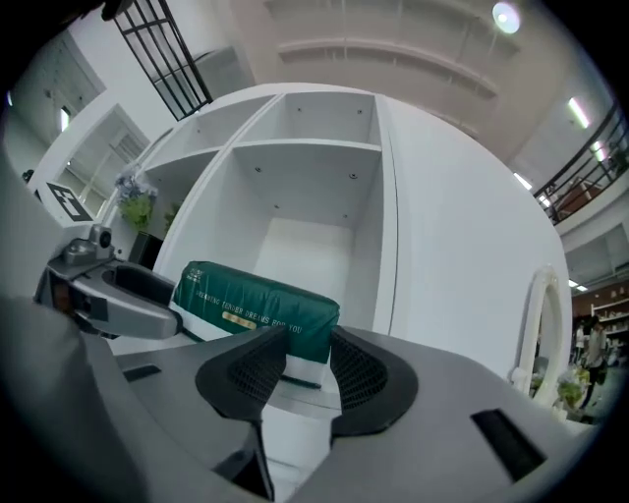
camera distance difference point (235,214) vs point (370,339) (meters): 0.201
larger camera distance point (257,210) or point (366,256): point (257,210)
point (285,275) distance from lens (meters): 0.379
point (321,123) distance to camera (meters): 0.399
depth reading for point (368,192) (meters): 0.261
